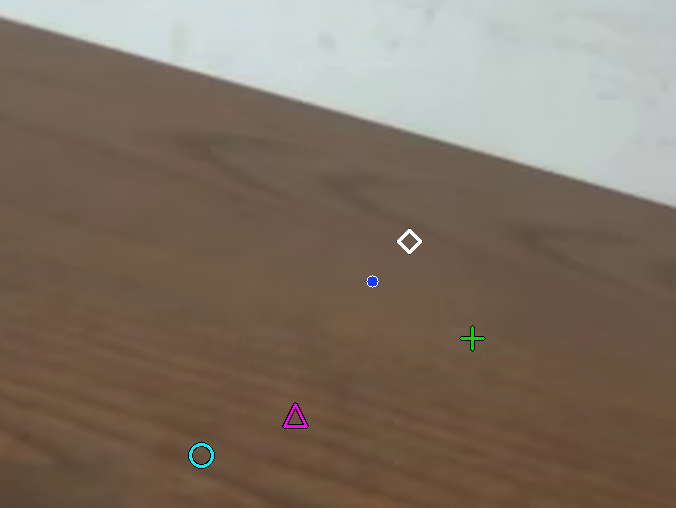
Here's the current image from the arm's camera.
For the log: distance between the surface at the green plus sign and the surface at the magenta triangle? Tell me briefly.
Approximately 114 mm.

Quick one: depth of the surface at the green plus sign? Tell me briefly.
Roughly 437 mm.

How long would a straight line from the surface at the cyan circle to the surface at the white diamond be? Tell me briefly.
~205 mm

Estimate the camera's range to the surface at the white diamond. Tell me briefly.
497 mm.

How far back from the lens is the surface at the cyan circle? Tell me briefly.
Maybe 328 mm.

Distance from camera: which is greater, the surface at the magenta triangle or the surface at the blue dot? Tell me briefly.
Probably the surface at the blue dot.

